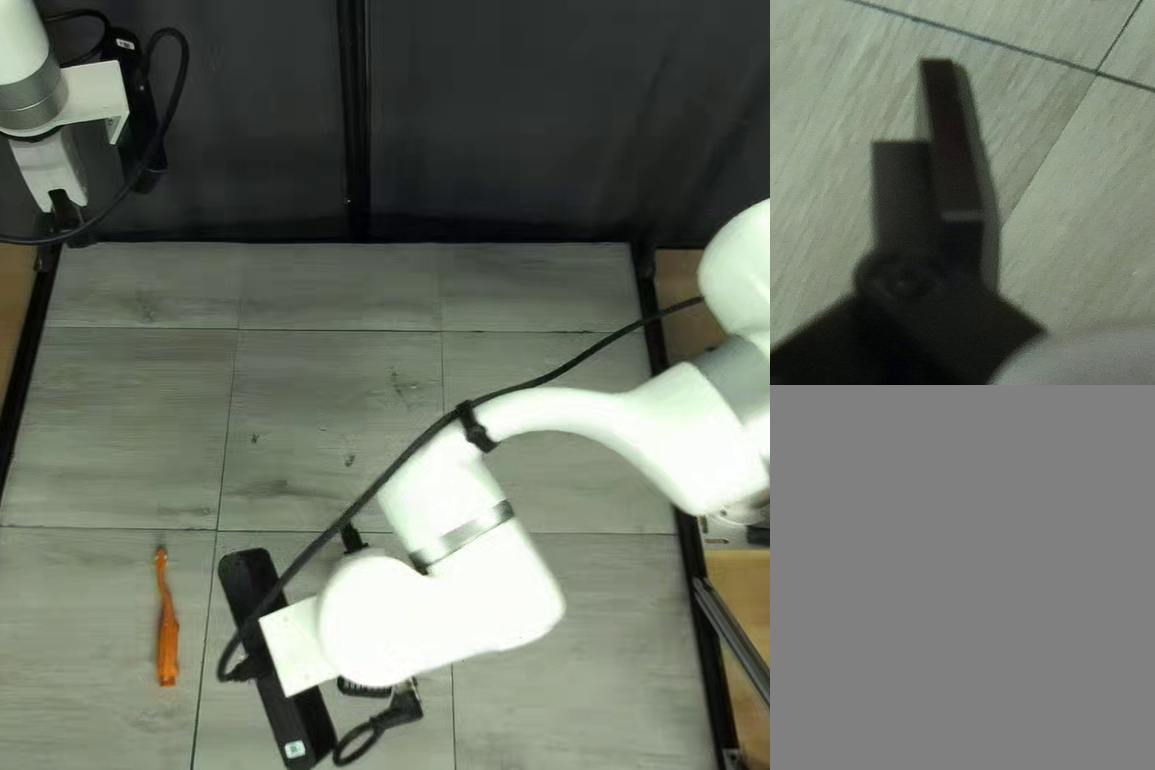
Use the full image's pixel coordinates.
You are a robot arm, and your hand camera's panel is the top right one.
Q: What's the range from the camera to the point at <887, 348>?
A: 0.105 meters.
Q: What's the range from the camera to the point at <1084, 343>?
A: 0.086 meters.
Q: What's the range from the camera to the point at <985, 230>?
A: 0.115 meters.
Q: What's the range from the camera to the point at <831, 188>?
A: 0.419 meters.
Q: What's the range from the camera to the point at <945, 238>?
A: 0.114 meters.
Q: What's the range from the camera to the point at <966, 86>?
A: 0.139 meters.
